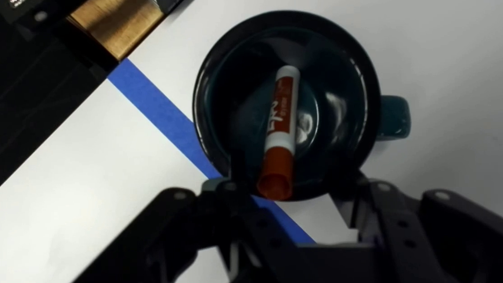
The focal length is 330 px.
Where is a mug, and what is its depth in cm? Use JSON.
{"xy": [348, 117], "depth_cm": 19.4}
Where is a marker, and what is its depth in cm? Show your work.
Position in the image: (274, 181)
Edge pixels: (267, 131), (295, 133)
Size in the image = sqrt((295 - 267)**2 + (133 - 131)**2) = 28 px
True size ~ 1.5 cm
Depth = focal length * true size / size in the image = 330 * 1.5 / 28 = 17.7 cm
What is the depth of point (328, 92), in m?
0.218
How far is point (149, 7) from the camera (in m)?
0.272
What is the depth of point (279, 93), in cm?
21.7
